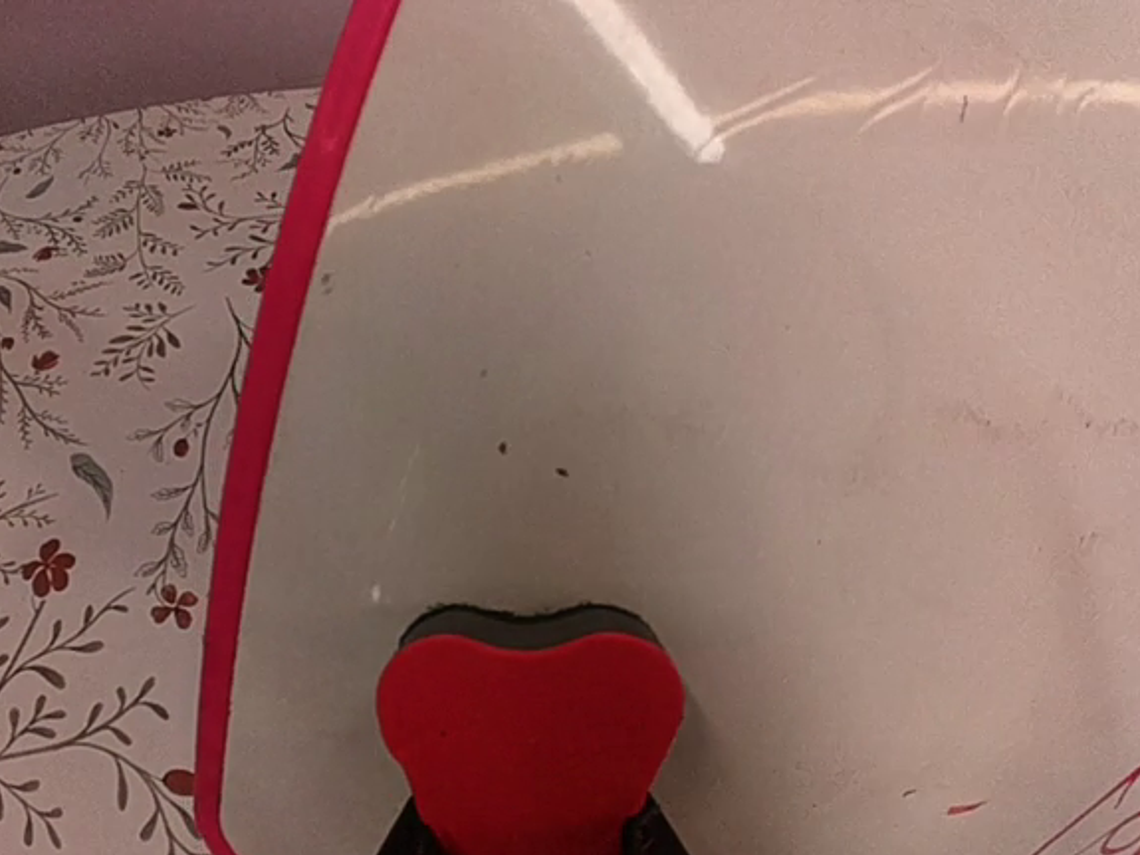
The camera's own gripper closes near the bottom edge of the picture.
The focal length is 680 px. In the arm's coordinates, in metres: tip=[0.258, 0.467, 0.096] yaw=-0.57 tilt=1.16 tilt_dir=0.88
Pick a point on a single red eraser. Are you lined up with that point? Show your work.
Single red eraser: at (530, 725)
Spot straight below the gripper: (532, 819)
Offset right in the image ≈ -0.007 m
Offset up in the image ≈ 0.007 m
Image right, in the arm's axes = (cos(yaw), sin(yaw)) = (cos(-0.57), sin(-0.57)) = (0.842, -0.540)
Image up, in the arm's axes = (-sin(yaw), cos(yaw)) = (0.540, 0.842)
Move = offset right · image right + offset up · image up = -0.007 · (0.842, -0.540) + 0.007 · (0.540, 0.842) = (-0.002, 0.010) m
New position = tip + move = (0.258, 0.467) + (-0.002, 0.010) = (0.256, 0.477) m
Length of the move = √((-0.002)² + 0.010²) = 0.010 m
Lined up (within 0.02 m)? 0.010 < 0.02, so yes
